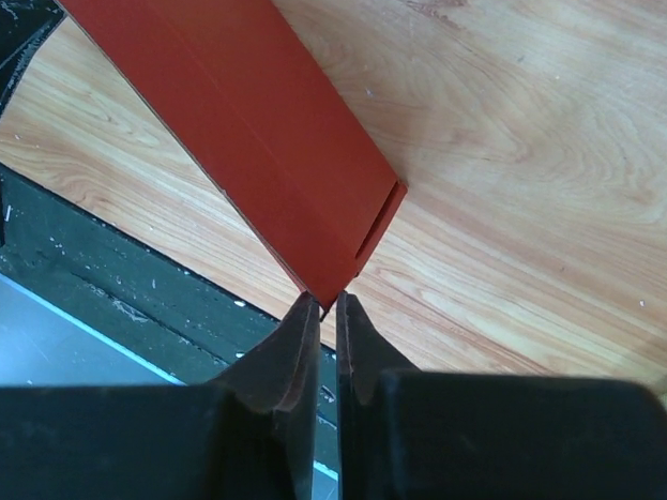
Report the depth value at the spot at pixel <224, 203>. Roughly 26.8cm from the viewpoint.
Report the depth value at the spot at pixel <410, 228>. Roughly 23.1cm from the viewpoint.
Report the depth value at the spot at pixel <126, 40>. Roughly 13.9cm from the viewpoint.
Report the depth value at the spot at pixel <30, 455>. Roughly 3.1cm from the viewpoint.
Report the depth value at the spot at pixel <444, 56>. Roughly 18.4cm from the viewpoint.
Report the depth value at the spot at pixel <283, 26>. Roughly 19.2cm from the viewpoint.
